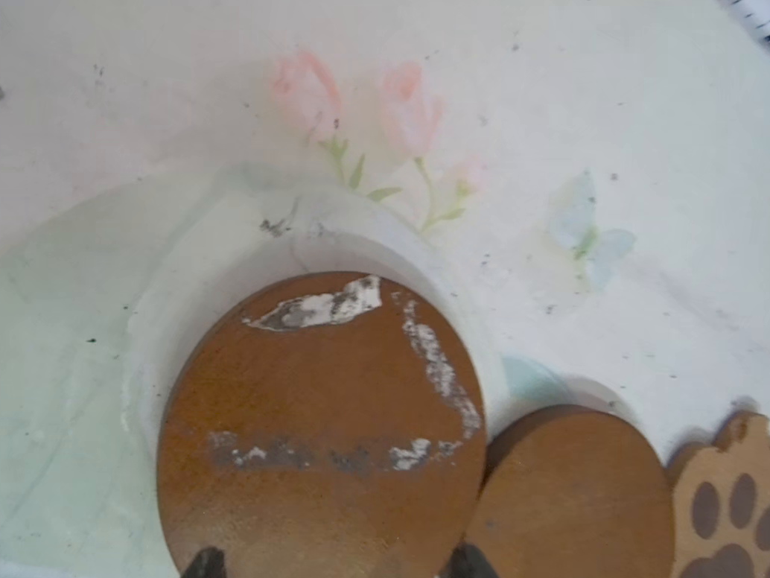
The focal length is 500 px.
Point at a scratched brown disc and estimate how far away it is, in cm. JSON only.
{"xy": [321, 435], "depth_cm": 15.5}
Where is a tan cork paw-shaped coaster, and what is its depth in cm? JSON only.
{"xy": [742, 565], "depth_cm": 24.0}
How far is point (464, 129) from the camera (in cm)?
18.5
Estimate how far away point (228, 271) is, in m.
0.155
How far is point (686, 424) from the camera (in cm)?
23.2
